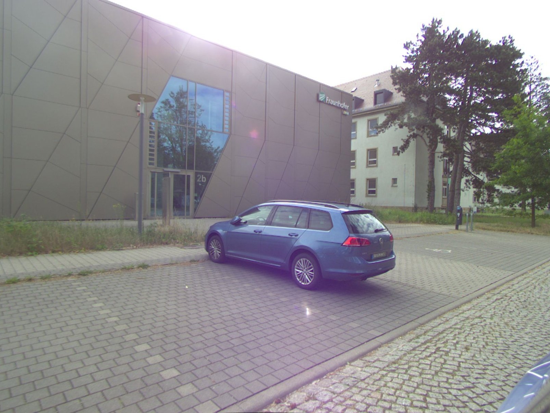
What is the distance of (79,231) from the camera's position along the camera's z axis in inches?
338

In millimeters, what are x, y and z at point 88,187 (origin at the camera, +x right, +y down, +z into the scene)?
(-8489, -813, 15231)

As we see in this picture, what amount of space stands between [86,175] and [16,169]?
2551mm

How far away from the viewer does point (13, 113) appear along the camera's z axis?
1329 cm

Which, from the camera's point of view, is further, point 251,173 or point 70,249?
point 251,173

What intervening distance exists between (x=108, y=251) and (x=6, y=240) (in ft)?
7.05

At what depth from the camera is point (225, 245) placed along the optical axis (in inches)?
297

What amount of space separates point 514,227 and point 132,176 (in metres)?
21.4

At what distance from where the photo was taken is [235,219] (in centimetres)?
726

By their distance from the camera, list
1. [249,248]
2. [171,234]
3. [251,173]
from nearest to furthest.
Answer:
1. [249,248]
2. [171,234]
3. [251,173]

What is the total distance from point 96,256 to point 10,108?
32.0 feet

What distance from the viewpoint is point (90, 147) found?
50.1 ft

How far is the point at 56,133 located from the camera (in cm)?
1431

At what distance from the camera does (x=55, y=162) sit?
47.0 feet

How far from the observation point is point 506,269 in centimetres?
852

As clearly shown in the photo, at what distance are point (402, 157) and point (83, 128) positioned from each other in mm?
32509

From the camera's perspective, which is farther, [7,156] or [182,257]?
[7,156]

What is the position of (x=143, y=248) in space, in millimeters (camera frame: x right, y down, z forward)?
(-3435, 1062, 8830)

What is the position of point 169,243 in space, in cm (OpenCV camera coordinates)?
(-310, 104, 996)

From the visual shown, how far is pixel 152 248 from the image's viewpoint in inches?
354

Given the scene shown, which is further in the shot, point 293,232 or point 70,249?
point 70,249

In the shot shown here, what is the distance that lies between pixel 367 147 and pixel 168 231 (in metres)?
34.9

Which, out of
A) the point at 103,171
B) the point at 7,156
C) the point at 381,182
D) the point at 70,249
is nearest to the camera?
the point at 70,249
